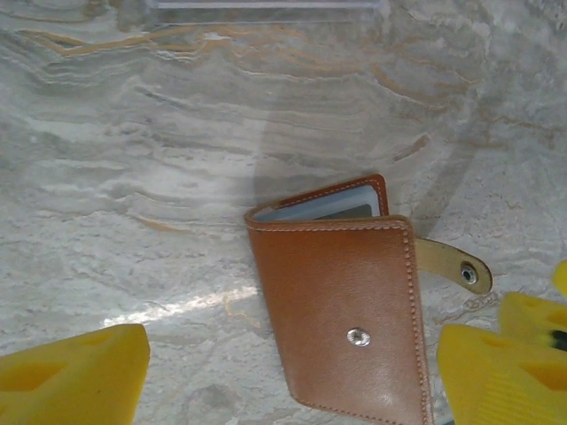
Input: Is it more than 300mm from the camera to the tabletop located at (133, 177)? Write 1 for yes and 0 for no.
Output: 0
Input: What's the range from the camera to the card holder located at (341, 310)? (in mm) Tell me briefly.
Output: Measured from the camera, the card holder located at (341, 310) is 144mm away.
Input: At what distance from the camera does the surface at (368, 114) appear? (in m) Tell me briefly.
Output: In camera coordinates, the surface at (368, 114) has a depth of 0.178m.
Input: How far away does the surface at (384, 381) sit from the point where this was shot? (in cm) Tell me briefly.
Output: From where the picture was taken, the surface at (384, 381) is about 15.1cm away.
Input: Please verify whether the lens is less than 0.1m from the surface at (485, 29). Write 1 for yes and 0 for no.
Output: 0
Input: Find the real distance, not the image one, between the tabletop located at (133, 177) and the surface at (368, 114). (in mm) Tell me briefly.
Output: As the crow flies, the tabletop located at (133, 177) to the surface at (368, 114) is 117mm.
